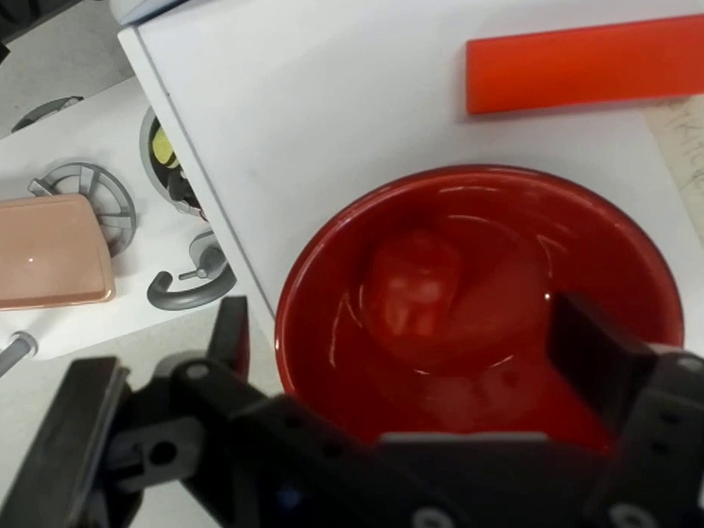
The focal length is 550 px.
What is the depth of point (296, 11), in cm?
23.8
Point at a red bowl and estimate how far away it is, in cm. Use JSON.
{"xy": [484, 380], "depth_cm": 27.7}
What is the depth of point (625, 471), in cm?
7.7
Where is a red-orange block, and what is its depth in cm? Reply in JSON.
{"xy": [597, 63], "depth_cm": 21.6}
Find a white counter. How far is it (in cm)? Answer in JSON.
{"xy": [272, 99], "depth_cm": 25.2}
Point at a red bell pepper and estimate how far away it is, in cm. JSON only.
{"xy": [416, 283], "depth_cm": 24.0}
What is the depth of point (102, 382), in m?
0.108
